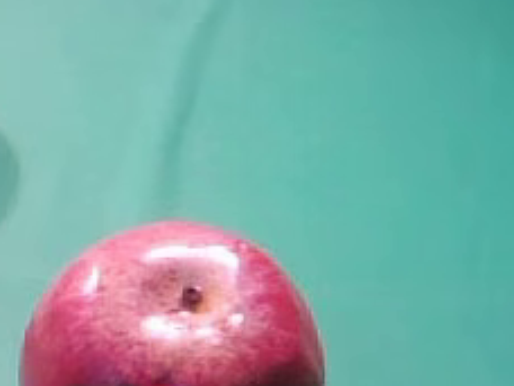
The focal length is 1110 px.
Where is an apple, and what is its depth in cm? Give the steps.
Location: (172, 371)
Edge pixels: (21, 373), (323, 373)
Span in pixels = 323 − 21 = 302 px
True span ≈ 7.6 cm
Distance = focal length × true span / span in pixels = 1110 × 7.6 / 302 = 27.9 cm
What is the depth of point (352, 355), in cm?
37.4
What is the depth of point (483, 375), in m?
0.368
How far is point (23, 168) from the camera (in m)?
0.465
